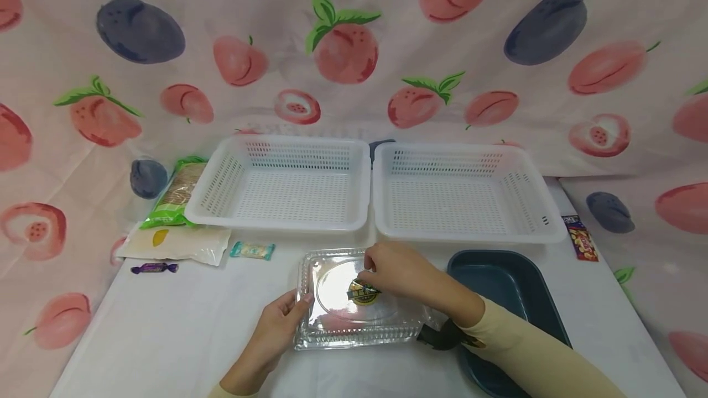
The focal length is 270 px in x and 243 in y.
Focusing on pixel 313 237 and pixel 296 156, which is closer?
pixel 313 237

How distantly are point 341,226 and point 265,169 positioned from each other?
0.882ft

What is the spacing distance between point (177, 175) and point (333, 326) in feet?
1.785

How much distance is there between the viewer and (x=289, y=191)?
0.656 meters

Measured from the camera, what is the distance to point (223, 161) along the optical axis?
23.81 inches

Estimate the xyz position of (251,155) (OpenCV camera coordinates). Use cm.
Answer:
(-25.4, -12.4, 66.9)

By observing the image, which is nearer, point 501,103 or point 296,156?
point 501,103

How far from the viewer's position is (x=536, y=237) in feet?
1.726

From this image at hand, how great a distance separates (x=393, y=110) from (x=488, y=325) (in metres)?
0.431

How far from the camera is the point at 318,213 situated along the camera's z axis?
2.041 ft

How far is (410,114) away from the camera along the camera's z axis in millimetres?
530

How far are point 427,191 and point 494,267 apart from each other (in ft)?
0.771

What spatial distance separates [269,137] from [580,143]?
0.676m

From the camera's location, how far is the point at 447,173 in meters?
0.649

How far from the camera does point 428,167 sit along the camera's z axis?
646mm

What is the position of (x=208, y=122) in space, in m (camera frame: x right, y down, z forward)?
(-0.322, -0.192, 0.594)

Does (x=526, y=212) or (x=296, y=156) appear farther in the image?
(x=296, y=156)

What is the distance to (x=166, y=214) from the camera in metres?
0.583

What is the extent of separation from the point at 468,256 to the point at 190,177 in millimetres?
676

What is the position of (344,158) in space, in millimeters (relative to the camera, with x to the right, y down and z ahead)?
(-20, -116, 664)

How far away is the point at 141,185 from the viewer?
0.595 m
